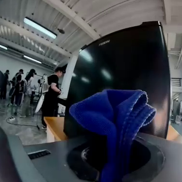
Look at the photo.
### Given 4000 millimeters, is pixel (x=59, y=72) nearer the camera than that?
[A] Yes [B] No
[A] Yes

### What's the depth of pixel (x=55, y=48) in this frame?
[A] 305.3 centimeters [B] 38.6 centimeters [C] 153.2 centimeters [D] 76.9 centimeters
[A] 305.3 centimeters

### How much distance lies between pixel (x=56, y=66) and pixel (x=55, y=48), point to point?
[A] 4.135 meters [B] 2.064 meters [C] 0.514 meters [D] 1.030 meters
[B] 2.064 meters

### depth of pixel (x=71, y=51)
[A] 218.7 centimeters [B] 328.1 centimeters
[B] 328.1 centimeters

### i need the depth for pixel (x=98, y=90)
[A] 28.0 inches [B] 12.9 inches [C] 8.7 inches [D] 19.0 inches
[C] 8.7 inches

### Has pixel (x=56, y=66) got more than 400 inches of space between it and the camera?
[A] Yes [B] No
[B] No

